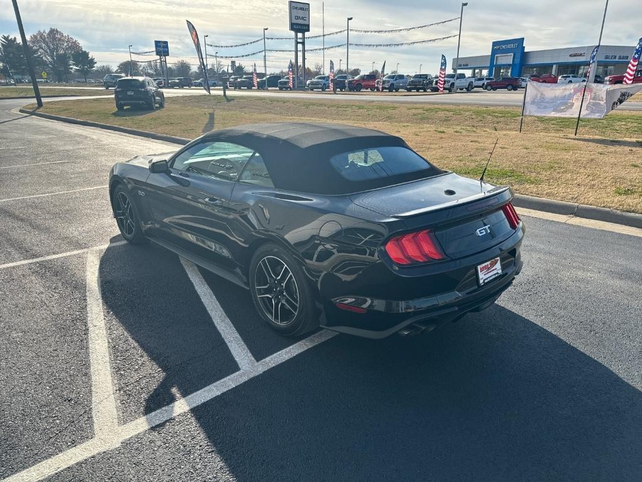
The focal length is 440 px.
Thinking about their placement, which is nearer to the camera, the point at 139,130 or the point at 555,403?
the point at 555,403

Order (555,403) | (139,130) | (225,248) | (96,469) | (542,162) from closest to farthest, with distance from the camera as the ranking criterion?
1. (96,469)
2. (555,403)
3. (225,248)
4. (542,162)
5. (139,130)

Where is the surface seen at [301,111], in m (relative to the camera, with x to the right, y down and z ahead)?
(-1.03, -6.97, 23.50)

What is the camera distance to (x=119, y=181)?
5.18 m

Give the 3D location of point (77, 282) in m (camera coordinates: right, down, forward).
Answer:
(-2.42, 0.41, 4.33)

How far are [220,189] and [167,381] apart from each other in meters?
1.63

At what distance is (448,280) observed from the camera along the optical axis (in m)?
2.76

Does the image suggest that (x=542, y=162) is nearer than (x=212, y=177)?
No

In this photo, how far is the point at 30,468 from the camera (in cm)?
224

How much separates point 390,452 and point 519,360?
1323 millimetres

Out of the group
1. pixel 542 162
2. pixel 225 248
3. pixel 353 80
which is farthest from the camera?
pixel 353 80

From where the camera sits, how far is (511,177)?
8.05 meters

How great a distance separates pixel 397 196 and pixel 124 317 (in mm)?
2489

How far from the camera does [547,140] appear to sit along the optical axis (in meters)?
12.0

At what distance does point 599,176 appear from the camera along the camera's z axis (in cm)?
787

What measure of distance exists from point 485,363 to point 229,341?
6.19 ft

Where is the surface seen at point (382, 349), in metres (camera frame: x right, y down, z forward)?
(0.46, 0.81, 3.27)

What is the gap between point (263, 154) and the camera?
141 inches

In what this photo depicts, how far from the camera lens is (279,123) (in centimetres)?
429

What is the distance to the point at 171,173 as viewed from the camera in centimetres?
442

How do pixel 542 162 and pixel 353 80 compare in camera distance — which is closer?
pixel 542 162

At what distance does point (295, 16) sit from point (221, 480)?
64.4 m

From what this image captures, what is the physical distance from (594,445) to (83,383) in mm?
3101
